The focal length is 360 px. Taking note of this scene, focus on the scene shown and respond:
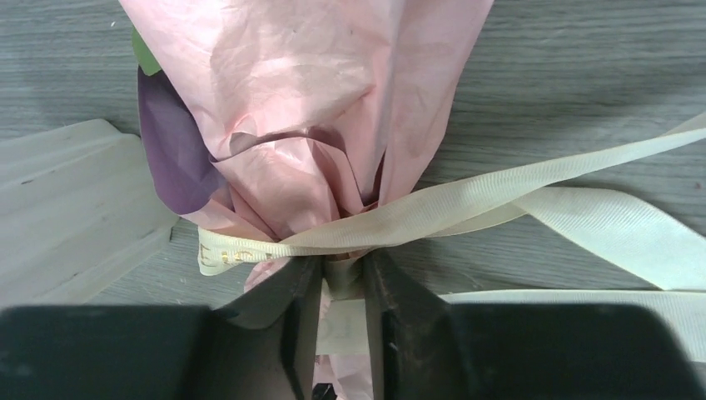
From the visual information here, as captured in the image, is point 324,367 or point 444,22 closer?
point 444,22

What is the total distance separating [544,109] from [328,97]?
0.248ft

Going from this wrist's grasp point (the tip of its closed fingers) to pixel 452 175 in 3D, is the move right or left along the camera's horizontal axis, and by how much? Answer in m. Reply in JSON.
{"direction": "right", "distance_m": 0.044}

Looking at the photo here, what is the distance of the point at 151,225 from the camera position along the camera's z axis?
0.187 metres

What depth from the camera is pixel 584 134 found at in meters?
0.122

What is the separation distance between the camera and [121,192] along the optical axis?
0.562 ft

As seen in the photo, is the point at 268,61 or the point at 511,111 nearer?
the point at 268,61

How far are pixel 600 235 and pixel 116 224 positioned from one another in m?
0.203

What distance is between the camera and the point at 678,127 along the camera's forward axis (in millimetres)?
112

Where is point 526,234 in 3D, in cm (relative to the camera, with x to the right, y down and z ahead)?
(7.1, 1.2, 14.3)

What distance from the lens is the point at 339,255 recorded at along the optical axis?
0.124 meters

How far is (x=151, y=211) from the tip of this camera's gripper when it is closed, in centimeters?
10.7

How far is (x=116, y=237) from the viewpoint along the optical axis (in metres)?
0.168

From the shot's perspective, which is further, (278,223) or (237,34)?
(278,223)

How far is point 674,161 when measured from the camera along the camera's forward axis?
116 mm

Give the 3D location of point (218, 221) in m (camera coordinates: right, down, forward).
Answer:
(-0.041, 0.005, 0.113)

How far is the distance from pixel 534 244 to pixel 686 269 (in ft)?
0.158

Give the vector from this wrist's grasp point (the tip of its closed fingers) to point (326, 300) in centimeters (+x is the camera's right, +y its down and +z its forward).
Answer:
(-0.5, 1.8, -1.6)

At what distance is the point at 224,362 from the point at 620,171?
13.9cm

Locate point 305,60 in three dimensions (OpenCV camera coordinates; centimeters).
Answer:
(-1.2, -3.9, 9.9)

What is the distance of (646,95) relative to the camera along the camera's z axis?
0.111m

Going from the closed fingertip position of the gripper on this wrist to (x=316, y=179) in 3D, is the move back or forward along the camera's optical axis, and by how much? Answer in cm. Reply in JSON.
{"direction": "back", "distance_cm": 4.2}

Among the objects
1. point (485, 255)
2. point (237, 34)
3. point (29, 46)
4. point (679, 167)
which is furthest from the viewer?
point (29, 46)

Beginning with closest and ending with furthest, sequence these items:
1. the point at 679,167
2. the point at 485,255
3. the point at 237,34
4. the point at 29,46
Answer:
the point at 237,34 < the point at 679,167 < the point at 485,255 < the point at 29,46

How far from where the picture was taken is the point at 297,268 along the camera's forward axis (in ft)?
0.357

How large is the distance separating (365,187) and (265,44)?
0.049 m

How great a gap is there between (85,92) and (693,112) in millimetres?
260
